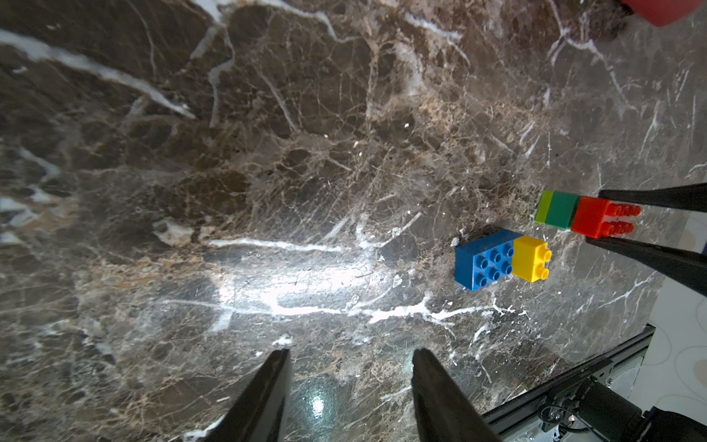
Sanity check: how long is the red studded plastic brick at <600, 217> really (cm)? Tell me briefly. -> Roughly 5.1 centimetres at its longest.
For the lime-green brick at <546, 198> and the blue brick at <484, 256>, which is farther from the camera? Tell me briefly. -> The lime-green brick is farther.
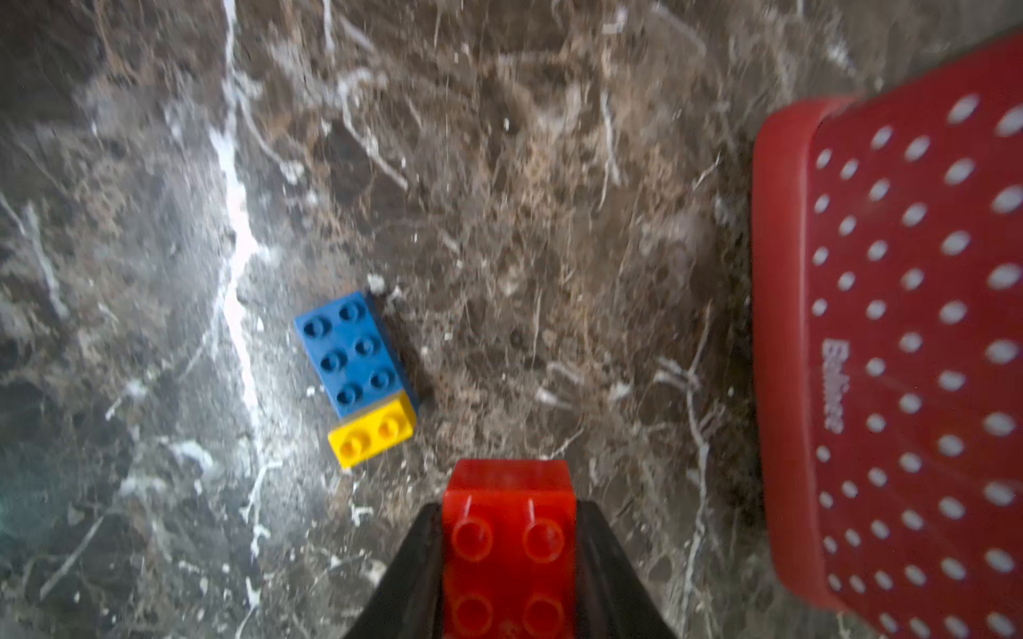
For the red lego brick at <509, 500> and the yellow brick at <385, 424>, which is farther from the camera? Tell me briefly. -> The yellow brick is farther.
